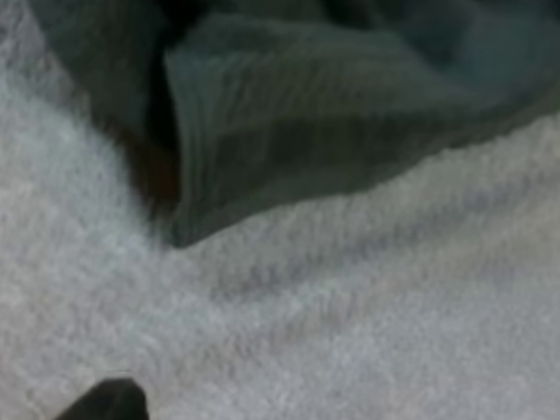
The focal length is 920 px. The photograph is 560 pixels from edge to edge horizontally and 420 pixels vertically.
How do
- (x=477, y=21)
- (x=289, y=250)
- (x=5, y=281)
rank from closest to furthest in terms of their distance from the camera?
(x=5, y=281)
(x=289, y=250)
(x=477, y=21)

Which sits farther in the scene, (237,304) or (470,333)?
(470,333)

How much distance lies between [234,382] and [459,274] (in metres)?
0.110

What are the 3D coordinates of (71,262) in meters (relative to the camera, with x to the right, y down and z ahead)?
(-0.065, 0.016, 0.298)

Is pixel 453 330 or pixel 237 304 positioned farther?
pixel 453 330

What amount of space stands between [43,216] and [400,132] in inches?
5.08

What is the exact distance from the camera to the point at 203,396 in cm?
30.7

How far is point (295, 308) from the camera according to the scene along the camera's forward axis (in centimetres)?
33.1

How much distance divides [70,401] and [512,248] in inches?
7.72

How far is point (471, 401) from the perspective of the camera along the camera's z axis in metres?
0.358

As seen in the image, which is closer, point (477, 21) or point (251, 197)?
point (251, 197)

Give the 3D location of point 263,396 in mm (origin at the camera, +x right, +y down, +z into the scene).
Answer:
(-5, 64, 317)

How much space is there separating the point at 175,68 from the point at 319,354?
11.4cm

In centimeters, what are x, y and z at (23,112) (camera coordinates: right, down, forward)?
(-8.1, -3.1, 30.4)

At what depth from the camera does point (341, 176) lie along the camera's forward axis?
1.123 ft

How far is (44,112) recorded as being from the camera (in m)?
0.307

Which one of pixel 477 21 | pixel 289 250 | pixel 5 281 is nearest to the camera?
pixel 5 281

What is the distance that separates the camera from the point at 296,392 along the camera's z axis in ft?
1.061

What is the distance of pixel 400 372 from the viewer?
346mm

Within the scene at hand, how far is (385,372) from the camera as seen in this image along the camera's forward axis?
1.124ft

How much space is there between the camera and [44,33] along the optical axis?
31.4 cm

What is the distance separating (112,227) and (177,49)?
2.42 inches

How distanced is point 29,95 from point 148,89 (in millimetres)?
37
